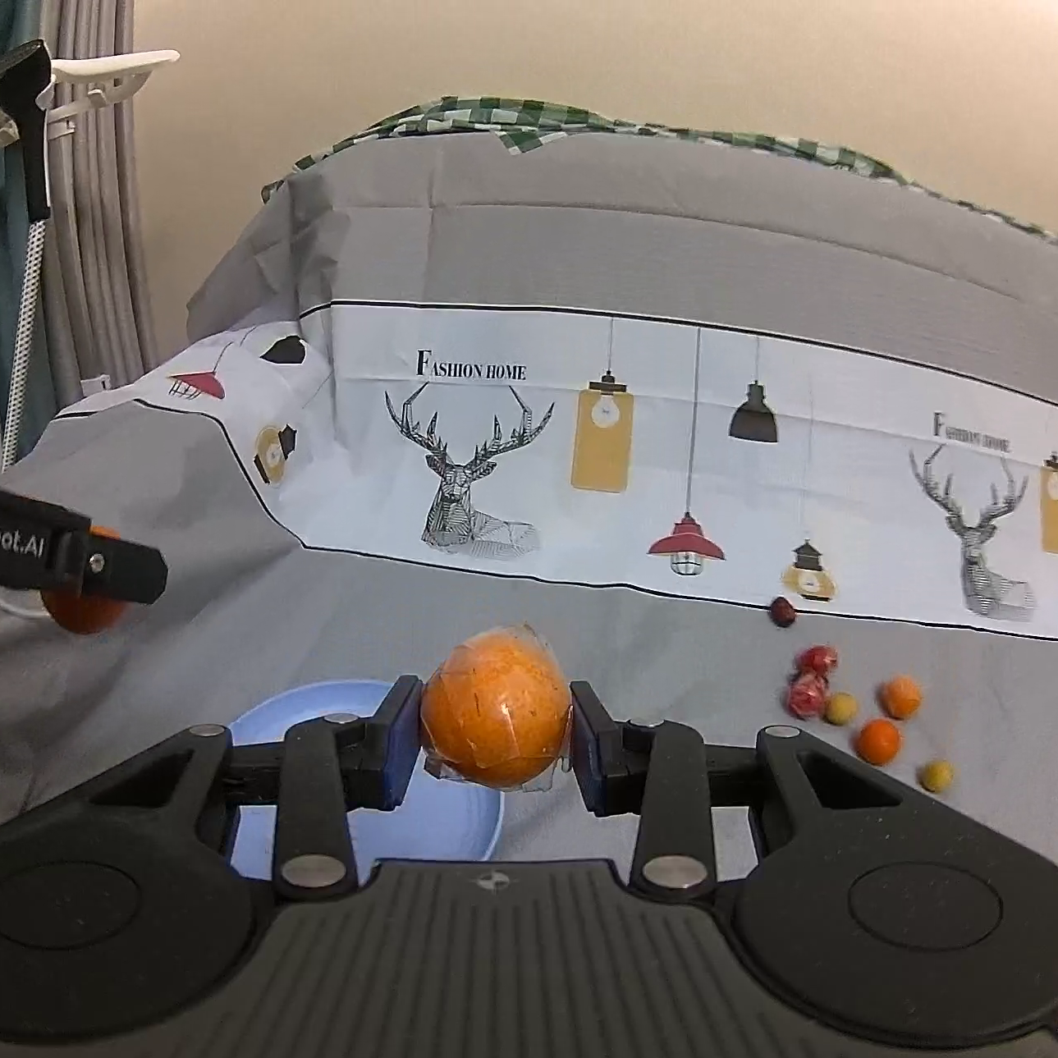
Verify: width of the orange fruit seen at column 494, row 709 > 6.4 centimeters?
No.

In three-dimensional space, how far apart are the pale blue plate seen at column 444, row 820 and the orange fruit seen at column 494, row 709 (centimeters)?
Best guess: 28.5 centimeters.

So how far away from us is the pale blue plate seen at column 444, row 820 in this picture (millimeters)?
The pale blue plate seen at column 444, row 820 sits about 370 millimeters away.

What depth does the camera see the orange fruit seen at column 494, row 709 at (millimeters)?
I'd say 126 millimeters.

